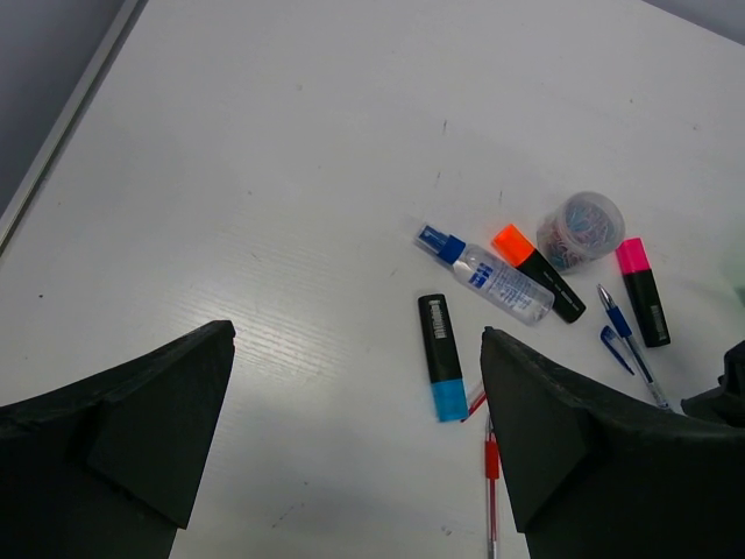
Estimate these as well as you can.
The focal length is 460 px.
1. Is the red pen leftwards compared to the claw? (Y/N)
N
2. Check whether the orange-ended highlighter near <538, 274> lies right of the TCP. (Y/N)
Y
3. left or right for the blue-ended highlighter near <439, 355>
right
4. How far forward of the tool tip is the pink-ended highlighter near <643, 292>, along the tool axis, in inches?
7.2 in
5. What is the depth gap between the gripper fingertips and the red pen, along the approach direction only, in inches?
0.9 in
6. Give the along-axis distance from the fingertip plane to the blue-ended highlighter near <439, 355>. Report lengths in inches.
4.3 in
